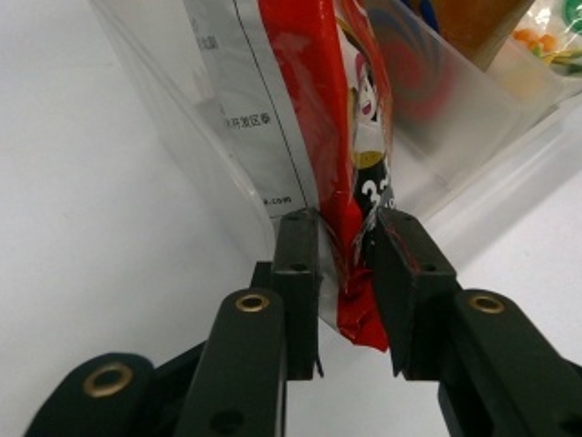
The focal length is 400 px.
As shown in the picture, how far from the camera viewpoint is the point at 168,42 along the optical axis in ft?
0.62

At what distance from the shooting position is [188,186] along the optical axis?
0.649ft

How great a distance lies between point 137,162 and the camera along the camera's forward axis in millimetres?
201

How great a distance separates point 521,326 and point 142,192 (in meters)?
0.17

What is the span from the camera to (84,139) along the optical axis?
205mm

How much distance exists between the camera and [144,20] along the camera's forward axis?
0.555 feet

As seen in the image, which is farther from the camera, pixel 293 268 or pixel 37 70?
pixel 37 70

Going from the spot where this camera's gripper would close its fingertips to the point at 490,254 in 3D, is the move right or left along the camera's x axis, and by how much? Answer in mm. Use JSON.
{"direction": "right", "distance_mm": 85}

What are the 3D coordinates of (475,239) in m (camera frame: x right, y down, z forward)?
(0.094, 0.011, 0.196)

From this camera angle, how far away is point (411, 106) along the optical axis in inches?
7.78

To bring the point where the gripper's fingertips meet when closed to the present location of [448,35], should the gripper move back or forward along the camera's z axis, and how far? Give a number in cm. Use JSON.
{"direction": "forward", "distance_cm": 4.6}

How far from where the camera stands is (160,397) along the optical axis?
0.208ft

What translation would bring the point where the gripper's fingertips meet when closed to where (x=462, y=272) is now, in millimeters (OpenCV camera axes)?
(69, 19, 75)

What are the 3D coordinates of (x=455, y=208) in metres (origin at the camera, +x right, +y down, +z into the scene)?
(0.086, -0.005, 0.203)

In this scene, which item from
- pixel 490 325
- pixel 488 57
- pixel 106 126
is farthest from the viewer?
pixel 106 126

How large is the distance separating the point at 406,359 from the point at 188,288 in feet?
0.39

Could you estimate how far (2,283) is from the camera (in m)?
0.17

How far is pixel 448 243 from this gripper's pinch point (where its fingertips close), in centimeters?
10.4

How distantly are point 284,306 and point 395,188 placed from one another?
0.463 ft

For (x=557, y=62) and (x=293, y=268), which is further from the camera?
(x=557, y=62)

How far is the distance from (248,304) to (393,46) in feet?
0.52

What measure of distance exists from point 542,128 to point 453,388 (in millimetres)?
213

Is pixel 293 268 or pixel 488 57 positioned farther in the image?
pixel 488 57

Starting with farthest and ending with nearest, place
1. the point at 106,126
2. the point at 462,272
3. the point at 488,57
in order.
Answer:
the point at 106,126
the point at 462,272
the point at 488,57

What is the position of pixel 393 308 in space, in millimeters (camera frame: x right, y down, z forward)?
(22, 19, 84)

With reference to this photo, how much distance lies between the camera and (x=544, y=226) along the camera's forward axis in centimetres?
20.2

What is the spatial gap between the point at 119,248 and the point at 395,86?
15.5 centimetres
